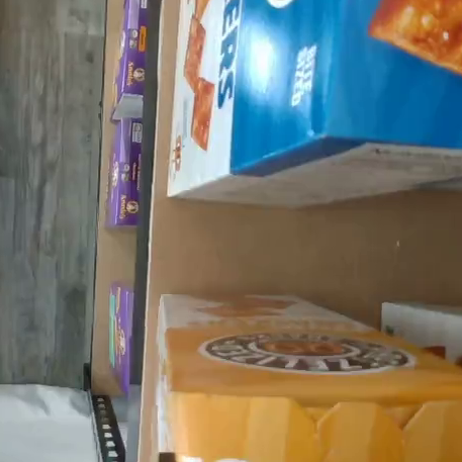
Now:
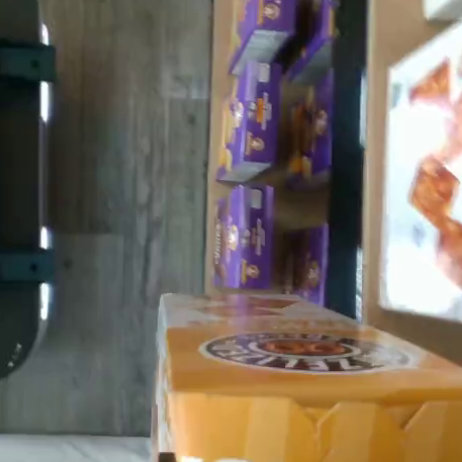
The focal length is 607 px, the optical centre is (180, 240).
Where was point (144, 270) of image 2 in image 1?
[36, 214]
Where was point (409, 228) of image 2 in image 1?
[182, 104]
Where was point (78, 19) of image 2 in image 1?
out of view
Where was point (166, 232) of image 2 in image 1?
[60, 175]
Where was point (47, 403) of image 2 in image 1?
out of view
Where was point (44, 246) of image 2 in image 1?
out of view
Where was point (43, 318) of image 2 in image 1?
out of view
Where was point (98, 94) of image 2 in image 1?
out of view
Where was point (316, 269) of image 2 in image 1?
hidden
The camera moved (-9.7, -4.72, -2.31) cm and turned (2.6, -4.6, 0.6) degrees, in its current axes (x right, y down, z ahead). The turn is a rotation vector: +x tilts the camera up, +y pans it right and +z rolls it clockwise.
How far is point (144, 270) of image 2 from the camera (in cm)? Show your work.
Match in image 1: (36, 214)
Lens distortion: small
With the camera's turn undone = (36, 214) rotated by (-2.6, 4.6, -0.6) degrees = (87, 243)
Parallax in x = 87 - 144 = -57 px
Pixels from centre = 87 - 180 = -93 px
Depth = (focal length * move right - pixels from centre * move ahead) / parallax = (607 * (-9.7) - (-93) * (-2.31)) / (-57) = (-5887.9 - 214.83) / (-57) = -6102.73 / (-57) = 107.1 cm
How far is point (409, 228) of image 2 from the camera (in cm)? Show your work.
Match in image 1: (182, 104)
Lens distortion: small
With the camera's turn undone = (182, 104) rotated by (-2.6, 4.6, -0.6) degrees = (229, 132)
Parallax in x = 229 - 409 = -180 px
Pixels from centre = 229 - 180 = 49 px
Depth = (focal length * move right - pixels from centre * move ahead) / parallax = (607 * (-9.7) - 49 * (-2.31)) / (-180) = (-5887.9 - (-113.19)) / (-180) = -5774.71 / (-180) = 32.1 cm
